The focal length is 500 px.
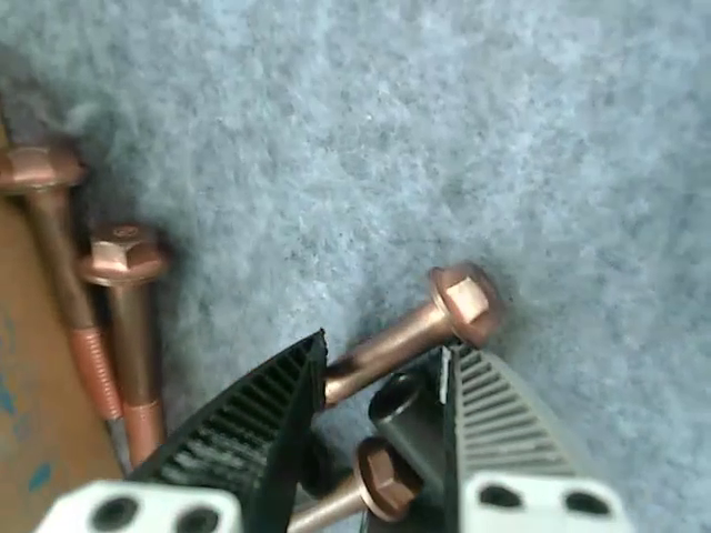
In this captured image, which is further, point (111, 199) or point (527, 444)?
point (111, 199)

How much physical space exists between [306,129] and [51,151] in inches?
2.22

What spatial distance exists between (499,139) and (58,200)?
0.099m

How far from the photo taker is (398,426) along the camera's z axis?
11.3cm

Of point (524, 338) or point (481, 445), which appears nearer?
point (481, 445)

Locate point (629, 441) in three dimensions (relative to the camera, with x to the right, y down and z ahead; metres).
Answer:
(0.068, 0.044, 0.125)

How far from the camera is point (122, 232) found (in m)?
0.118

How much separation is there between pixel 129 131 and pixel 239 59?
0.105ft

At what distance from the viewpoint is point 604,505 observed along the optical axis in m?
0.073

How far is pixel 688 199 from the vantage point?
105 millimetres

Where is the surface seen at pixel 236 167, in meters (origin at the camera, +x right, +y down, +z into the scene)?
(-0.028, -0.023, 0.116)

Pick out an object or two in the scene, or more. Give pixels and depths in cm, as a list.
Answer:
- dark sleeve [402, 414]: 11.2 cm
- copper bolt [417, 324]: 11.5 cm
- cardboard box wall [28, 434]: 12.1 cm

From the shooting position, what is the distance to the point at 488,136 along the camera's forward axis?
0.349ft

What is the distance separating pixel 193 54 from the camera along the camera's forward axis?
4.32 inches

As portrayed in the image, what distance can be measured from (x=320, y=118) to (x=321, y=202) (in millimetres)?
19

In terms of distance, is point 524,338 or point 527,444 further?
point 524,338

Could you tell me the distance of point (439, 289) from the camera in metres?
0.111

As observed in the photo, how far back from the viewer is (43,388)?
0.127 meters
